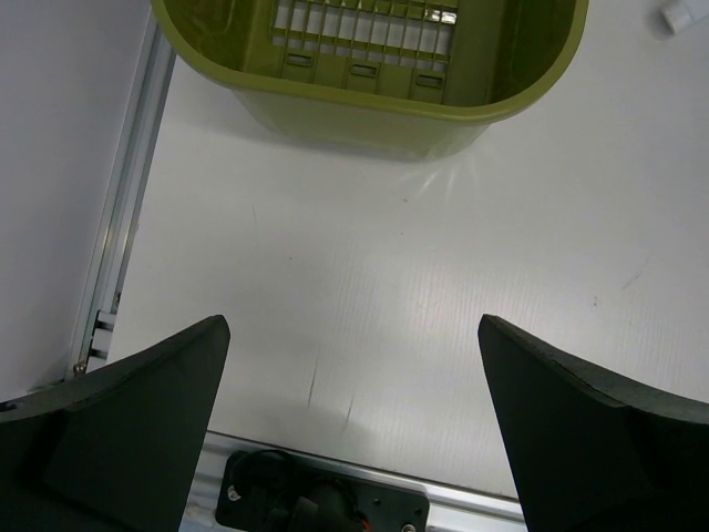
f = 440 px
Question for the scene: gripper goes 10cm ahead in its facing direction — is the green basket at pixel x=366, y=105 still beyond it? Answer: yes
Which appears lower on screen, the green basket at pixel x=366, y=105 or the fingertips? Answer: the fingertips
